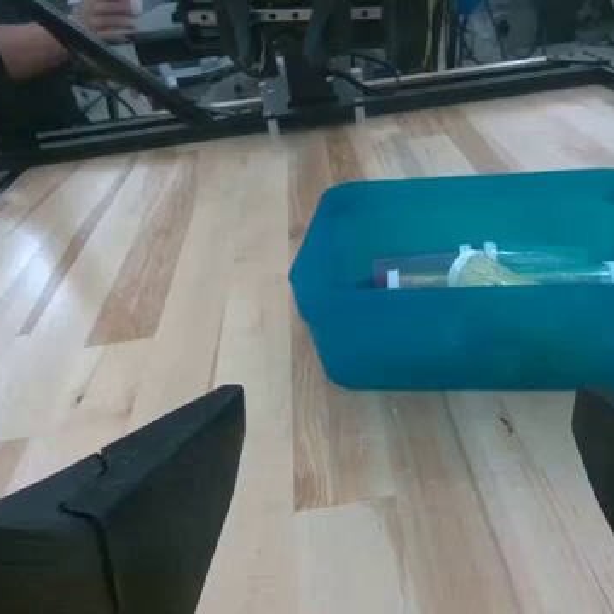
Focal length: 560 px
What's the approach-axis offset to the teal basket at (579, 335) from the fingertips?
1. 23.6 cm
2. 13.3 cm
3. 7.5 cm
2. 13.3 cm
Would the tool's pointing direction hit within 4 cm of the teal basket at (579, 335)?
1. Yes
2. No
2. No
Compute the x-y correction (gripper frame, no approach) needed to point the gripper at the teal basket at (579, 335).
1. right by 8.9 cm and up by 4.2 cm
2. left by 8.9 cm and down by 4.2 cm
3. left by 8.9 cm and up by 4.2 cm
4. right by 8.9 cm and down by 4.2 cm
4. right by 8.9 cm and down by 4.2 cm
